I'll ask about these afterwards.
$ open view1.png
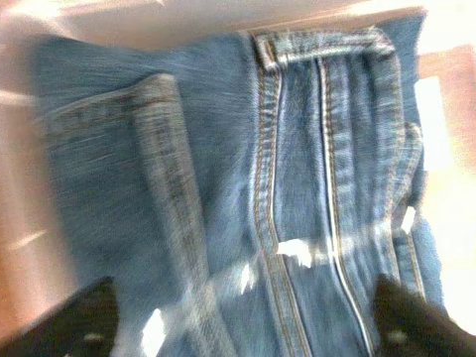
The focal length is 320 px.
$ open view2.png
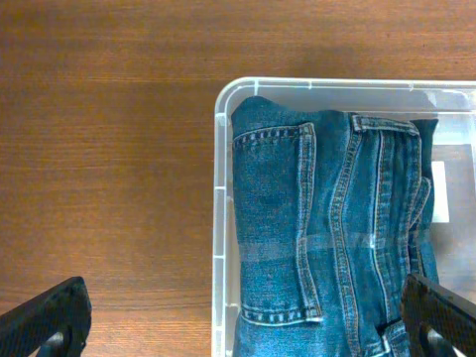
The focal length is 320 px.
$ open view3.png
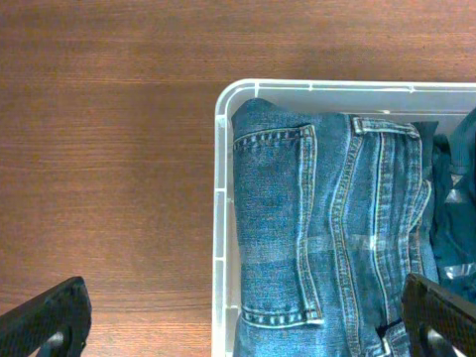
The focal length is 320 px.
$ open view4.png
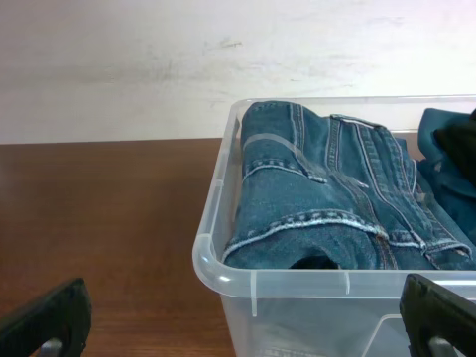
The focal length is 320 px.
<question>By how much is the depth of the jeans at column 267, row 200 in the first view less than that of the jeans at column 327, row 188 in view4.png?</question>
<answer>58 millimeters</answer>
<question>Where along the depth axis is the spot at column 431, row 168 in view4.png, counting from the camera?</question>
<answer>341 millimeters</answer>
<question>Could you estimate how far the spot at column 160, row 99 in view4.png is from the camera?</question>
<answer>610 millimeters</answer>
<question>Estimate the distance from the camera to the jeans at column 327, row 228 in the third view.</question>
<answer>265 millimeters</answer>
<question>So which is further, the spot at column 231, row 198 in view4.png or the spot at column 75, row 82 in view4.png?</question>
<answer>the spot at column 75, row 82 in view4.png</answer>
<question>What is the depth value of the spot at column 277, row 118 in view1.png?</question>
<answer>142 millimeters</answer>
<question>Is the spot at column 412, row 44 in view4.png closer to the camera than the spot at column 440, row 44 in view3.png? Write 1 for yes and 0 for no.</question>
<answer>0</answer>
